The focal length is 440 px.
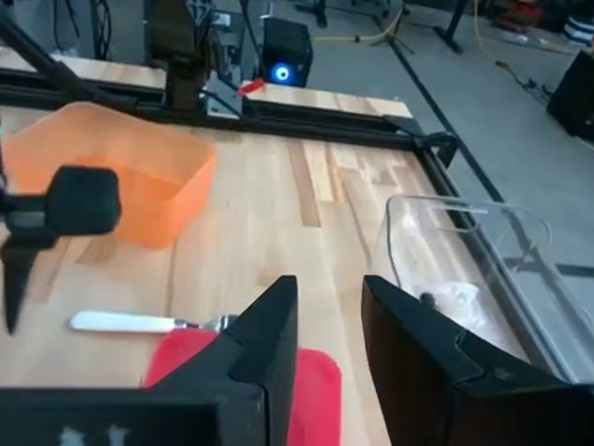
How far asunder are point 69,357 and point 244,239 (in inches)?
8.05

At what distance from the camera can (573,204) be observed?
2389mm

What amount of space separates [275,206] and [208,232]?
0.314 feet

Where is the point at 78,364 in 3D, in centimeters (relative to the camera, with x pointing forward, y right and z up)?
(34.0, -17.0, -11.0)

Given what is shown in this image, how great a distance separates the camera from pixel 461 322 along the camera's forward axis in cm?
44.5

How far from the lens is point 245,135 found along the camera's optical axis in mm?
654

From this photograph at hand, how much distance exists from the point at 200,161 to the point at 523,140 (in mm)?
2950

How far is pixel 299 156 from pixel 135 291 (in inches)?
12.64

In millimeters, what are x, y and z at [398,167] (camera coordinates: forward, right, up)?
(661, 153, 84)

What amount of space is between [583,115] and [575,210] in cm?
111.3

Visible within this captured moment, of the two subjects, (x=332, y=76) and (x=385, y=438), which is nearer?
(x=385, y=438)

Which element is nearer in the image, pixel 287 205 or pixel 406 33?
pixel 287 205

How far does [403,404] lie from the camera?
77mm

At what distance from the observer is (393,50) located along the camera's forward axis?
3924 millimetres

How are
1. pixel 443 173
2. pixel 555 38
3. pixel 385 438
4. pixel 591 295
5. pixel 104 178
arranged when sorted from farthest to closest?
1. pixel 555 38
2. pixel 591 295
3. pixel 443 173
4. pixel 385 438
5. pixel 104 178

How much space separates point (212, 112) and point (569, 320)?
1.712ft

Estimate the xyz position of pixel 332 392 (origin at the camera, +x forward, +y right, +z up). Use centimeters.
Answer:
(29.6, 2.4, -11.5)

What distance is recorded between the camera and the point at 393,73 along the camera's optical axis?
346.5 cm

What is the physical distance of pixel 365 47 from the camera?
381.3cm

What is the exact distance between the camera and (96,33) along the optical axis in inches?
63.66

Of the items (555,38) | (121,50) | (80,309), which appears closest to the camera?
(80,309)

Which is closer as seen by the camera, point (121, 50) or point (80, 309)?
point (80, 309)

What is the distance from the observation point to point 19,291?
0.936 ft
